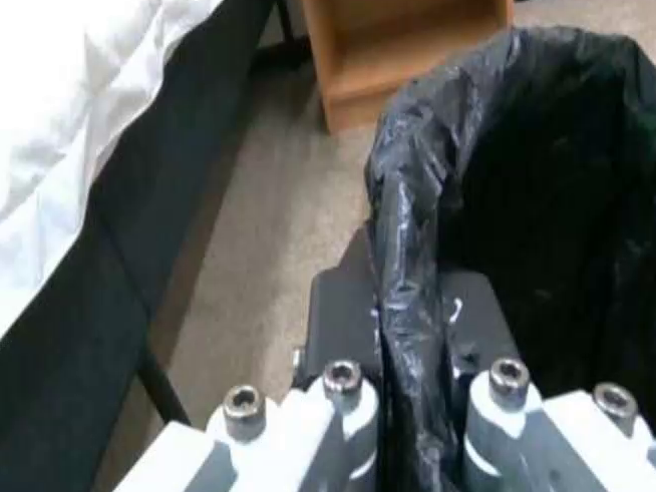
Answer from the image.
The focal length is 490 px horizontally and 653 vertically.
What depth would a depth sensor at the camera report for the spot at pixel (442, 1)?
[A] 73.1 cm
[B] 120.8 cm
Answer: B
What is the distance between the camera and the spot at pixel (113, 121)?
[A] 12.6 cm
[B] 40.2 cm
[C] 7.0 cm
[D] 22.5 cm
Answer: B
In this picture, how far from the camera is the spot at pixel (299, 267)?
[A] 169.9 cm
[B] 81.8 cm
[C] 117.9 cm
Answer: B
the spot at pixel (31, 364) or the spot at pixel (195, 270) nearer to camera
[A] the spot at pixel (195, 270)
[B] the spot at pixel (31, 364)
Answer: B
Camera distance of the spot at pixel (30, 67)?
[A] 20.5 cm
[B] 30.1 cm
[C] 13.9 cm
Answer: B
